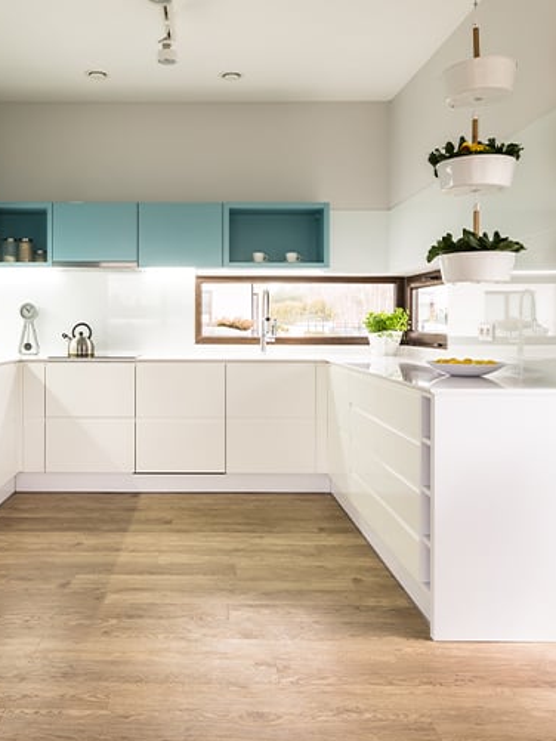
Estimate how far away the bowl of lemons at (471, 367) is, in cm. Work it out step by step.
Edge pixels: (428, 364), (505, 364)
True size ≈ 30.4 cm
Size in the image = 505 - 428 = 77 px
Focal length ≈ 690 px
Distance = focal length · true size / size in the image = 690 · 30.4 / 77 = 272.4 cm
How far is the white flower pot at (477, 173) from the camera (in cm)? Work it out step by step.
Edge pixels: (437, 176), (515, 171)
True size ≈ 28.4 cm
Size in the image = √((515 - 437)² + (176 - 171)²) = 78 px
Distance = focal length · true size / size in the image = 690 · 28.4 / 78 = 251.2 cm
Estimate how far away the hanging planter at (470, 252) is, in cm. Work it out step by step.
Edge pixels: (427, 252), (524, 251)
True size ≈ 36.1 cm
Size in the image = √((524 - 427)² + (252 - 251)²) = 97 px
Distance = focal length · true size / size in the image = 690 · 36.1 / 97 = 256.8 cm
